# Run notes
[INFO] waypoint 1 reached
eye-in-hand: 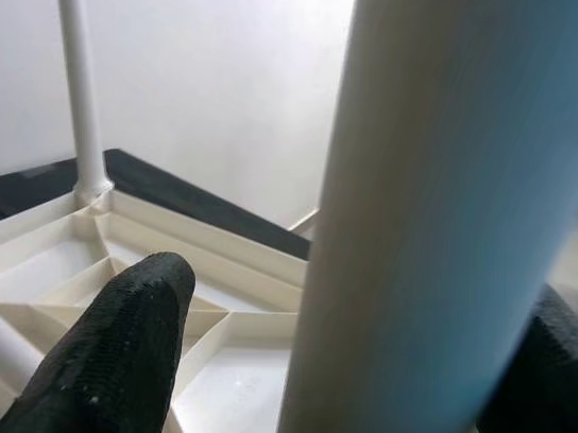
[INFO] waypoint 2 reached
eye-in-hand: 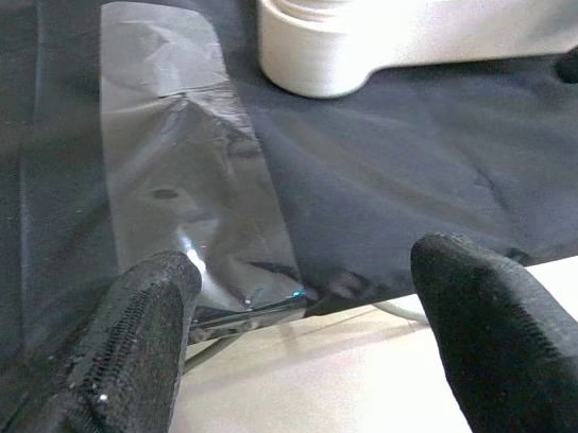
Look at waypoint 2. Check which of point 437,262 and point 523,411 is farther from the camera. Point 437,262 is further away.
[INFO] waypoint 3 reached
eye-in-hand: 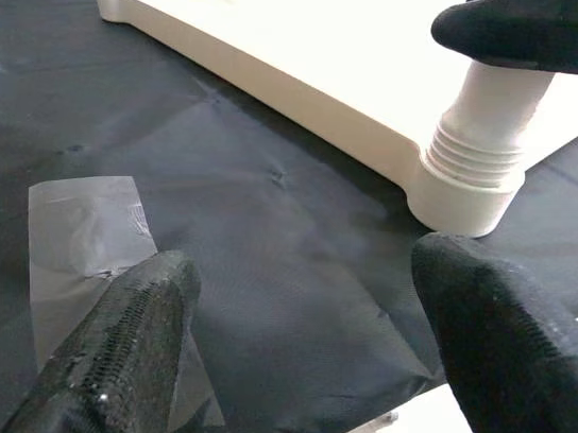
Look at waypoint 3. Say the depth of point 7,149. The camera is 0.22m from point 7,149.
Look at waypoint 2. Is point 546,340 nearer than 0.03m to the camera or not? No
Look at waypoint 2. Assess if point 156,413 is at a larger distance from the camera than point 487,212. No
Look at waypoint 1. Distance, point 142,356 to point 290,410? Approximately 0.03m.
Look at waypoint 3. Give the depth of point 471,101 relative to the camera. Around 0.17m.
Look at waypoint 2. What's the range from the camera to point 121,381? 0.06m or so.
